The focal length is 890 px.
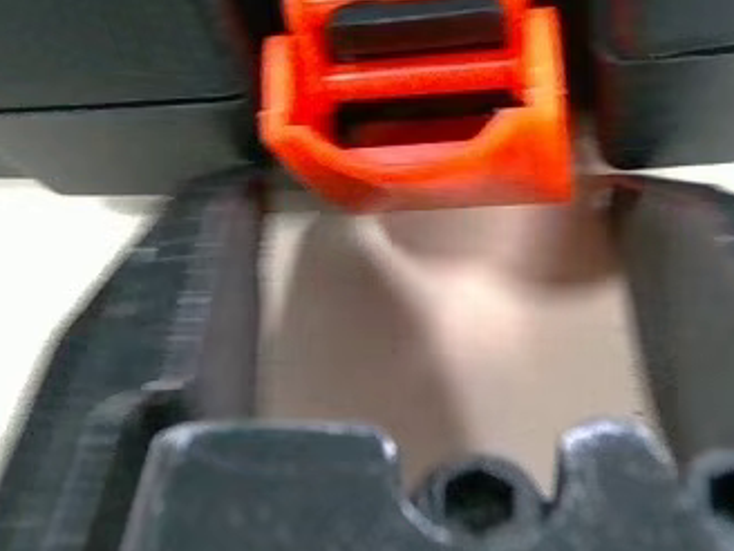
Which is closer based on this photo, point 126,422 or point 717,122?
point 126,422

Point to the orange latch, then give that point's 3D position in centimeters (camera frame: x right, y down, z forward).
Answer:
(415, 75), at (0.5, -1.9, 8.2)

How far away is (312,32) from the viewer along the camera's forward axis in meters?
0.081

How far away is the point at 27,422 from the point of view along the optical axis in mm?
65

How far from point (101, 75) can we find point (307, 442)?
0.043 metres

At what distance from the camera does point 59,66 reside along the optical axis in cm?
8.1

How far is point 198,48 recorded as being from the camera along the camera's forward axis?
0.078 meters

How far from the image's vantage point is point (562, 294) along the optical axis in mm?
105

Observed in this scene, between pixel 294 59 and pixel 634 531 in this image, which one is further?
pixel 294 59

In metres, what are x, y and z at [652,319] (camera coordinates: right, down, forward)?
(0.031, 0.005, 0.096)

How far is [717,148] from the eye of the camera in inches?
3.85

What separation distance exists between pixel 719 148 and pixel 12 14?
74 millimetres

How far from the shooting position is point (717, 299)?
3.15 inches

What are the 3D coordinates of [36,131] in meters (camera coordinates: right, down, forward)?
(-0.035, -0.015, 0.093)

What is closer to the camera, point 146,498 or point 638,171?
point 146,498

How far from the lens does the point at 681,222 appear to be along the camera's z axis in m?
0.090

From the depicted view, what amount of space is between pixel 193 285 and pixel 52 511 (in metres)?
0.025
